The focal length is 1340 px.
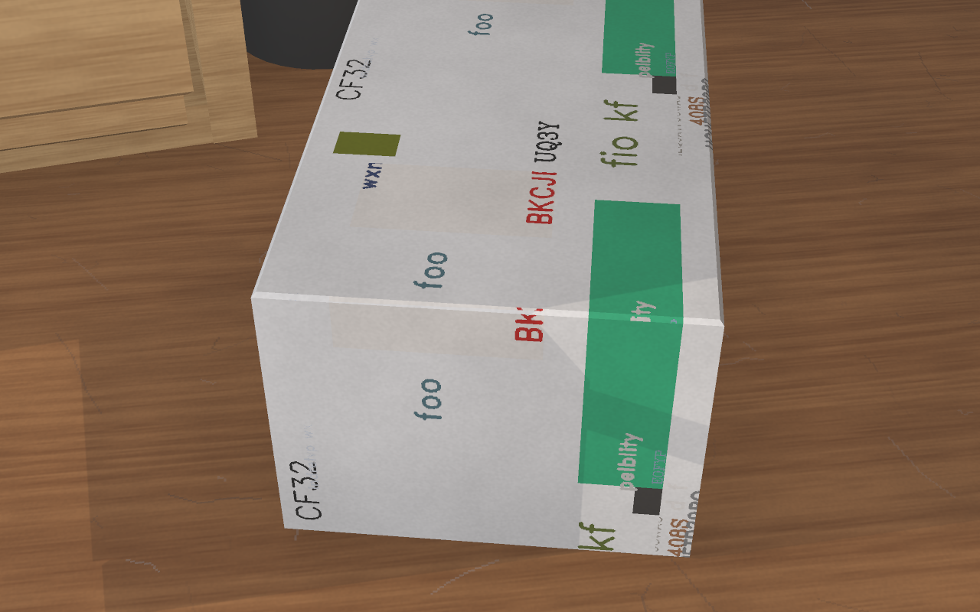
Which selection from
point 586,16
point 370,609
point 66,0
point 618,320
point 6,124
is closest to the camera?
point 66,0

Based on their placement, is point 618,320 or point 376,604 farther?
point 376,604

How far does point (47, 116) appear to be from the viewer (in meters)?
0.351

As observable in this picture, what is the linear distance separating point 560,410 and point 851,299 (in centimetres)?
11.7

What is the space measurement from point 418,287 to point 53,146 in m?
0.179

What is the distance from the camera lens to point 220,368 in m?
0.310

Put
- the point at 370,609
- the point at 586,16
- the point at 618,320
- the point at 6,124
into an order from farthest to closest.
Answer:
1. the point at 6,124
2. the point at 586,16
3. the point at 370,609
4. the point at 618,320

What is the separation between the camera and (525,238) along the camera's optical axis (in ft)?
0.803

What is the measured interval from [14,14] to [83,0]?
1.0cm

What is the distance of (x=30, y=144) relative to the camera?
1.165 ft

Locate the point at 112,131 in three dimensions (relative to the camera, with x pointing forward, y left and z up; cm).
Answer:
(35.9, 10.1, 4.7)

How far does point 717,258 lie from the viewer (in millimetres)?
240

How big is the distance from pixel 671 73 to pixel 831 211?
89 mm

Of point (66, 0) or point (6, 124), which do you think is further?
point (6, 124)

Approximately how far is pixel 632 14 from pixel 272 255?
0.385ft

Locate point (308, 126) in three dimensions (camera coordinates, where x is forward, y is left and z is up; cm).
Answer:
(39.0, 5.3, 5.2)

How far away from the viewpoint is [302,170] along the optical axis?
10.30 inches

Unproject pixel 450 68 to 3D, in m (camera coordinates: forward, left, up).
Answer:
(0.292, 0.009, 0.052)

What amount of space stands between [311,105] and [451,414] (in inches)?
7.02

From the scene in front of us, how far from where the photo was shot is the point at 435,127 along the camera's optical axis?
274 millimetres

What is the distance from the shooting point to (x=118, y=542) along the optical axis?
27.0 cm

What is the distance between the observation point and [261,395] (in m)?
0.303

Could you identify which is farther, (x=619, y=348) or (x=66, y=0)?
(x=619, y=348)
